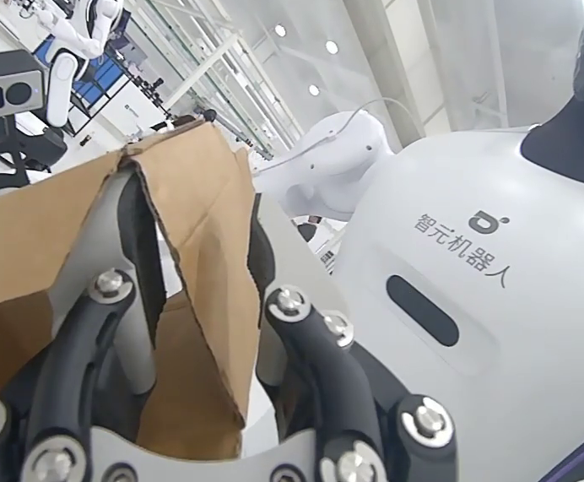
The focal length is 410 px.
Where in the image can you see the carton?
(193,262)

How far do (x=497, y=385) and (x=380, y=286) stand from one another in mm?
109

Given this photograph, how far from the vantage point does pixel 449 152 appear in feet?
1.282

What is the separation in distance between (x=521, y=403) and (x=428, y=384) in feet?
0.195

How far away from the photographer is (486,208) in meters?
0.327

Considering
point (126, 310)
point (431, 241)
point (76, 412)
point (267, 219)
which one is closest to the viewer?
point (76, 412)

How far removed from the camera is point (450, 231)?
329 mm

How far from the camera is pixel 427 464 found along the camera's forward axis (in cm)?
7.3

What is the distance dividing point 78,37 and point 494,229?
2576 millimetres

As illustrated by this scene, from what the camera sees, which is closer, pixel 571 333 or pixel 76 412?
pixel 76 412

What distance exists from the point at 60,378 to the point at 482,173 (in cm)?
35.2

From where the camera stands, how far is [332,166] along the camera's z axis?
0.501 metres

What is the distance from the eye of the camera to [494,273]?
0.304 meters

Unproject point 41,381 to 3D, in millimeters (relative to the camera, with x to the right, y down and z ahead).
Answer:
(-44, 25, 66)

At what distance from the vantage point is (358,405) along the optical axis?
75mm

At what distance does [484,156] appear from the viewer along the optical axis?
36.7cm

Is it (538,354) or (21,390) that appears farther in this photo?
(538,354)

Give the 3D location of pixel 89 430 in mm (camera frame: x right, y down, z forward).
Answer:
(-33, 31, 63)
